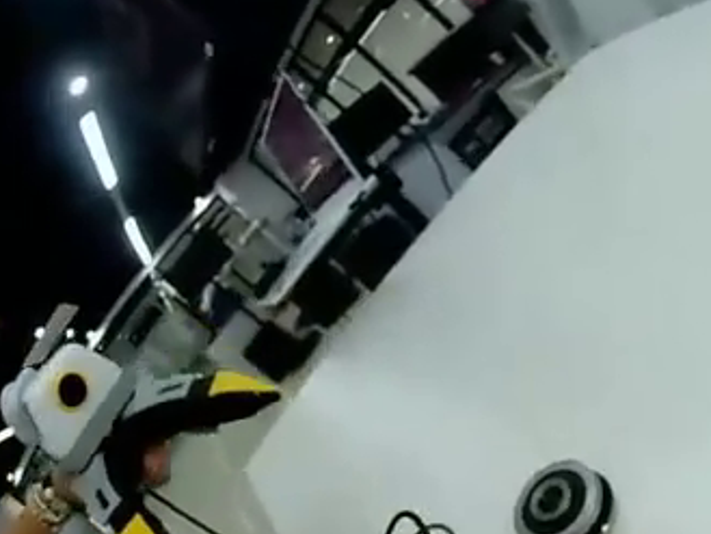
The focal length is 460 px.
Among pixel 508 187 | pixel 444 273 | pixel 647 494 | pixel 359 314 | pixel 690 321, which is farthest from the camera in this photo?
pixel 359 314

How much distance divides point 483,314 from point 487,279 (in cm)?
5.5

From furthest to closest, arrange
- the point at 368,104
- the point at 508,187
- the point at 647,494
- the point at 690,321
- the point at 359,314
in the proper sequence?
1. the point at 368,104
2. the point at 359,314
3. the point at 508,187
4. the point at 690,321
5. the point at 647,494

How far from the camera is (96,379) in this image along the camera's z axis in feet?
0.880

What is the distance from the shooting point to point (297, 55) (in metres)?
4.153

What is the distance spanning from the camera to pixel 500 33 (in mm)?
2136

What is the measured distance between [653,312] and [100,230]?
4.707 metres

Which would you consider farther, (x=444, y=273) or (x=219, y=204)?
(x=219, y=204)

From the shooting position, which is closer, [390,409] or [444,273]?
[390,409]

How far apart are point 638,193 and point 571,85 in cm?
58.2

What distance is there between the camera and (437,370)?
35.7 cm

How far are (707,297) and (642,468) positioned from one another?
0.102m

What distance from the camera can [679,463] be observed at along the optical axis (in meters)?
0.137

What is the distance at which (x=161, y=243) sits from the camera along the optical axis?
4899 mm

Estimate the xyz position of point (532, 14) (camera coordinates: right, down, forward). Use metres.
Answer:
(0.782, -1.299, 1.901)

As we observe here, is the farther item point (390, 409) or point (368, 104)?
point (368, 104)

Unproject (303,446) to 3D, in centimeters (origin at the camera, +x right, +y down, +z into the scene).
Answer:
(-5.9, 18.6, 45.7)

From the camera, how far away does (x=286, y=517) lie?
37.1 cm

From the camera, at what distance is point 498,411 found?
259mm

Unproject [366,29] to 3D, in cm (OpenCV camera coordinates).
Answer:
(0.7, -207.7, 360.3)

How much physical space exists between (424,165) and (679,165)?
73.56 inches

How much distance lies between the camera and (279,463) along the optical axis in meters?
0.475

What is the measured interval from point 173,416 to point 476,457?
0.201 m
